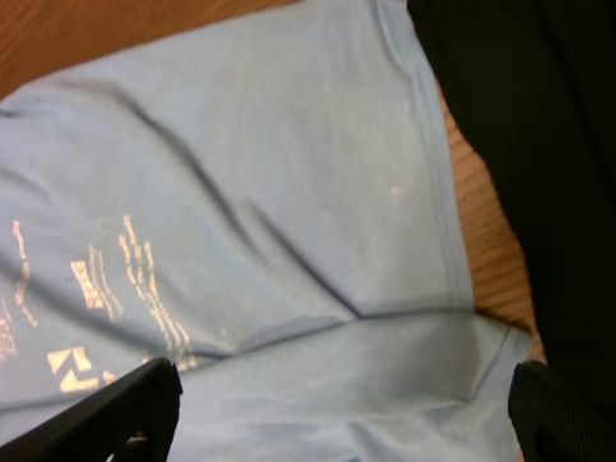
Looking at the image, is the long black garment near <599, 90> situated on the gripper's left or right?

right

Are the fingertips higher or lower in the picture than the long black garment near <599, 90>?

lower

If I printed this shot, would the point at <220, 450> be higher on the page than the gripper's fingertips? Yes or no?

no

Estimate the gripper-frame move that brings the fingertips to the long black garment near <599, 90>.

5.2 inches right, then 1.9 inches up, then 6.1 inches forward

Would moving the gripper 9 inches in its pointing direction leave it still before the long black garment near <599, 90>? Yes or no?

no

